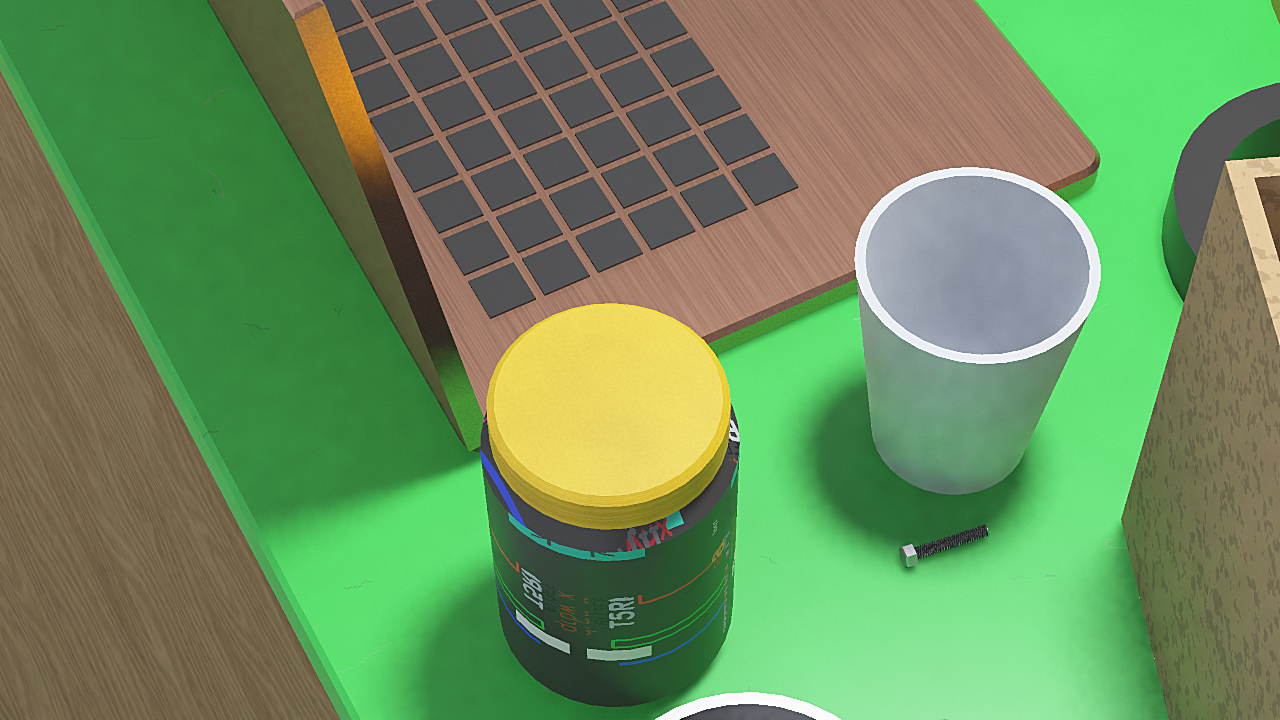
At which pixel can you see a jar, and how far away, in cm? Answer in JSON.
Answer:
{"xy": [612, 502], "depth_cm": 61.7}

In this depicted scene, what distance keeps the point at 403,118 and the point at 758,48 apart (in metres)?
0.122

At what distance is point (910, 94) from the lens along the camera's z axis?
0.823 metres

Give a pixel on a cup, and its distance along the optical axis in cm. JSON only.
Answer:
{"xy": [970, 297], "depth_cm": 74.7}

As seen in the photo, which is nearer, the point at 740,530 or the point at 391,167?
the point at 740,530

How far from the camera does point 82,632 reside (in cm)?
177.2

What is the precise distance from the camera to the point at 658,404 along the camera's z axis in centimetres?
63.2

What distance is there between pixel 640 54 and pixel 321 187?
0.123 metres

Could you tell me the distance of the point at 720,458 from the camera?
634 millimetres

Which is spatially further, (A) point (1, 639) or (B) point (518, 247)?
(A) point (1, 639)

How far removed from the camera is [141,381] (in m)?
1.895

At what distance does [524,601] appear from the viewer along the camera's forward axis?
0.672 metres

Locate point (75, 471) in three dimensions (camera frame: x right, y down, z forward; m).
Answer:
(-0.423, 0.083, 1.849)

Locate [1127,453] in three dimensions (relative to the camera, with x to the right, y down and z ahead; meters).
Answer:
(0.149, 0.029, 0.756)

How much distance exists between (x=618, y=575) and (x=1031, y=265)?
0.556 ft

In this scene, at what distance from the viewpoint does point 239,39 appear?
802mm

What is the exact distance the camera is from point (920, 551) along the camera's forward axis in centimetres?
73.3

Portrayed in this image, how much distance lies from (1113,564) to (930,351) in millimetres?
106

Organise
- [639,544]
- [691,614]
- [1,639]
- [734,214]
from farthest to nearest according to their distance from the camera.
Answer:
[1,639] → [734,214] → [691,614] → [639,544]
